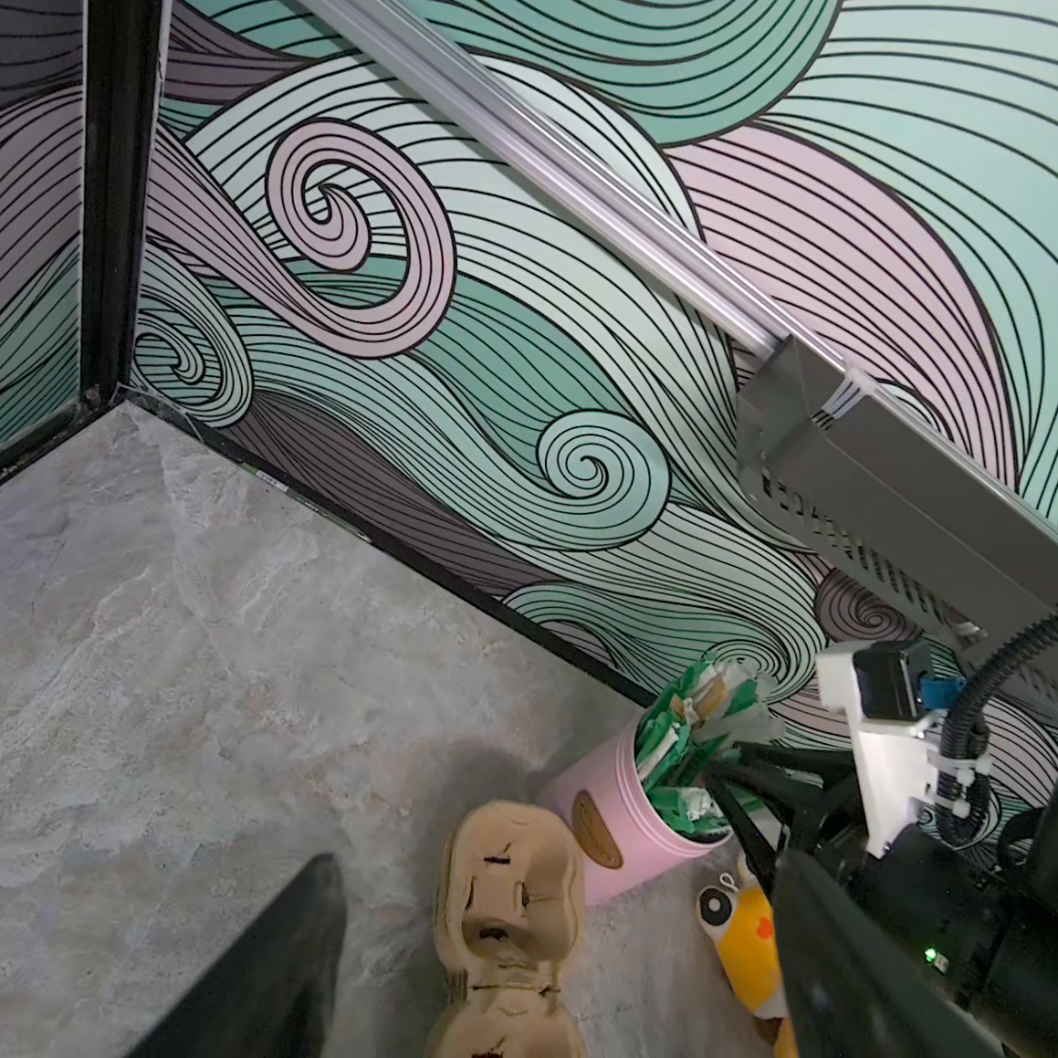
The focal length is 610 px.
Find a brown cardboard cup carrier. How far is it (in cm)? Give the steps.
Pixel: (514, 901)
Edge pixels: (433, 928), (583, 930)
Apparent span = sqrt((583 - 433)**2 + (930 - 928)**2) = 150 px
Actual span ~ 10.9 cm
Depth = focal length * actual span / apparent span = 610 * 10.9 / 150 = 44.3 cm
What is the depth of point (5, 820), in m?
0.372
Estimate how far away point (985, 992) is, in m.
0.261
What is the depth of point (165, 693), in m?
0.456
